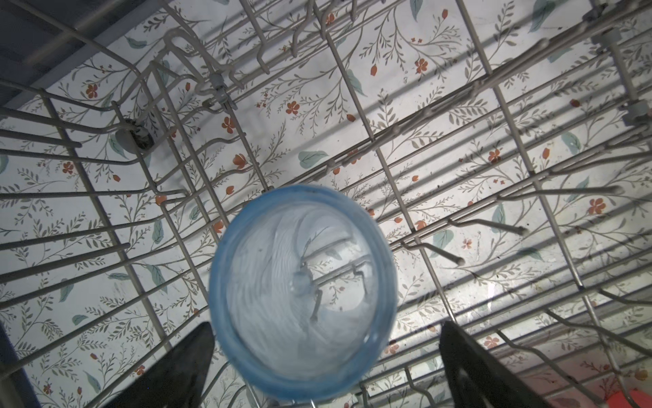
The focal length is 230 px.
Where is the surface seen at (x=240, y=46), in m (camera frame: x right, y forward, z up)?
(-0.093, 0.249, 0.161)

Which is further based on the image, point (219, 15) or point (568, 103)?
point (219, 15)

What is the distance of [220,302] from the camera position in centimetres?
7.7

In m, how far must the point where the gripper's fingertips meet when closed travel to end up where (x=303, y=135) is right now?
0.197

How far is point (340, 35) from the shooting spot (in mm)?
237

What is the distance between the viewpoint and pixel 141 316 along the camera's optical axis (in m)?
0.281

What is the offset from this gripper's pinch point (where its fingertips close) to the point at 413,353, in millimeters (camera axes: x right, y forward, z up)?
(96, 154, -101)

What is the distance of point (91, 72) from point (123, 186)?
0.130 meters

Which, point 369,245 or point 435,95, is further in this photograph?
point 435,95

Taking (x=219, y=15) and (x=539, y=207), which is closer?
(x=539, y=207)

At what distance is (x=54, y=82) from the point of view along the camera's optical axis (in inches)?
10.94

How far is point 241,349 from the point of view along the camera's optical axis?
0.074m

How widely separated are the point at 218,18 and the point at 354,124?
0.609 feet

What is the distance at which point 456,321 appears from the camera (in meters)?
0.242

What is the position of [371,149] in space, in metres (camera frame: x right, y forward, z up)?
(0.044, 0.224, 0.050)

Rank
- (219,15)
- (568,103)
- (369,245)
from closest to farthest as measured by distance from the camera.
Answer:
(369,245)
(568,103)
(219,15)

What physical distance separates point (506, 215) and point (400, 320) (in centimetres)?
14.9

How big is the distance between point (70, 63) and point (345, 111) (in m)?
0.339

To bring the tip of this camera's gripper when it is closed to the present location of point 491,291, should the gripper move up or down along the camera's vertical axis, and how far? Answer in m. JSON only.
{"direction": "down", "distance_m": 0.034}

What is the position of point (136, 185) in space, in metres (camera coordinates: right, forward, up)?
(-0.227, 0.273, 0.021)

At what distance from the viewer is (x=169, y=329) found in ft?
0.914

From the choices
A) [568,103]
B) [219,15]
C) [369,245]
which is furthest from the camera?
[219,15]

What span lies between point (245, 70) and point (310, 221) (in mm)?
239

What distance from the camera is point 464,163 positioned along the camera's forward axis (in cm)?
23.3

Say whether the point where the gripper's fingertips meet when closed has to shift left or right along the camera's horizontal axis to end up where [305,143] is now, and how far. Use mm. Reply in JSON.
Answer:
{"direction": "left", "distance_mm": 22}

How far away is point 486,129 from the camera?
229 millimetres

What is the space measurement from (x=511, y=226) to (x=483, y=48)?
0.539 ft
